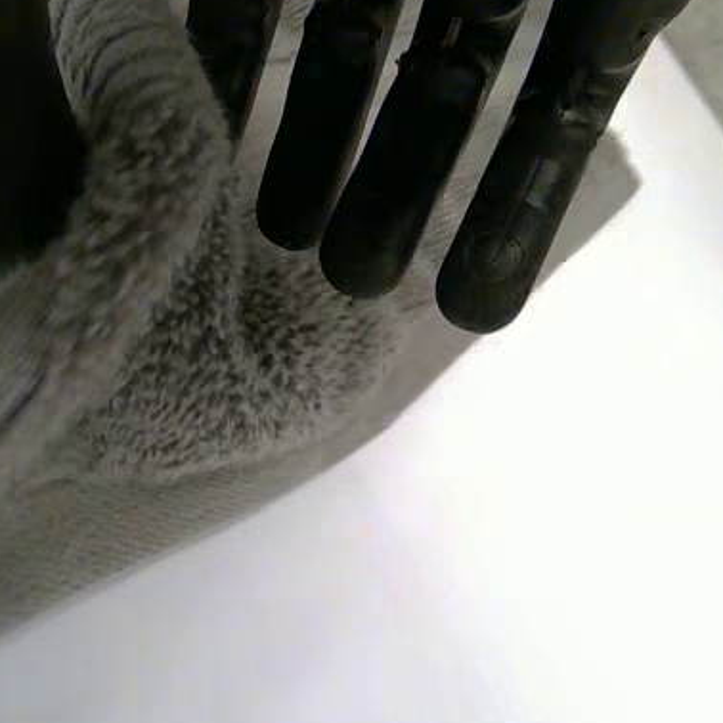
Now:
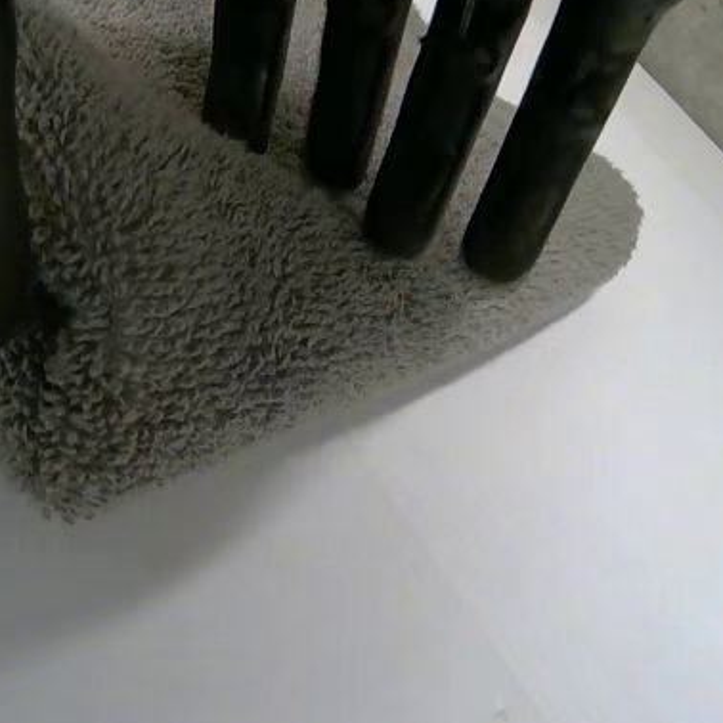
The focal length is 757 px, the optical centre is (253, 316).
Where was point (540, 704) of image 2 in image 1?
[353, 468]
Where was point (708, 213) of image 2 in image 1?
[639, 110]
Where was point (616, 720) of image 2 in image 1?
[420, 491]
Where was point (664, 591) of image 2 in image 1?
[493, 409]
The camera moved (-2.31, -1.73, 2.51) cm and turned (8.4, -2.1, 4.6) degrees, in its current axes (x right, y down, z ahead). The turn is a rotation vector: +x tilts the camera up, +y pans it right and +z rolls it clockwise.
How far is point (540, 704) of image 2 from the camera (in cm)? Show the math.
Match in image 1: (353, 468)
Lens distortion: small
Without the rotation = (353, 468) rotated by (-8.4, 2.1, -4.6) degrees = (403, 579)
Parallax in x = 403 − 540 = -137 px
Pixels from centre = 403 − 253 = 150 px
Depth = (focal length × move right − pixels from centre × move ahead) / parallax = (757 × (-2.31) − 150 × 2.51) / (-137) = (-1748.67 − 376.5) / (-137) = -2125.17 / (-137) = 15.5 cm
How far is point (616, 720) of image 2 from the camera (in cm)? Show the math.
Match in image 1: (420, 491)
Lens distortion: small
Without the rotation = (420, 491) rotated by (-8.4, 2.1, -4.6) degrees = (477, 599)
Parallax in x = 477 − 616 = -139 px
Pixels from centre = 477 − 253 = 224 px
Depth = (focal length × move right − pixels from centre × move ahead) / parallax = (757 × (-2.31) − 224 × 2.51) / (-139) = (-1748.67 − 562.24) / (-139) = -2310.91 / (-139) = 16.6 cm
